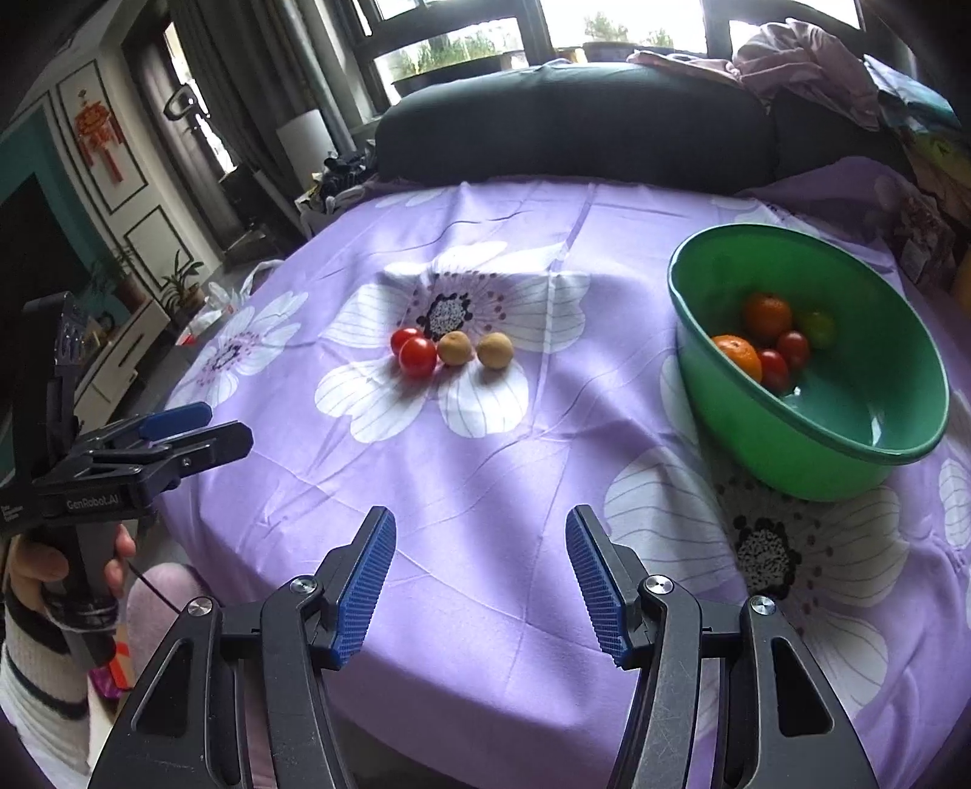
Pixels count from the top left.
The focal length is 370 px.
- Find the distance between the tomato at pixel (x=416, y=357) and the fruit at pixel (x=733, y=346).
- 21.3 centimetres
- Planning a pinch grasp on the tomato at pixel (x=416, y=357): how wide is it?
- 2.9 centimetres
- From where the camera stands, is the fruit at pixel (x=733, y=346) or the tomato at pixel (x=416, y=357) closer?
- the fruit
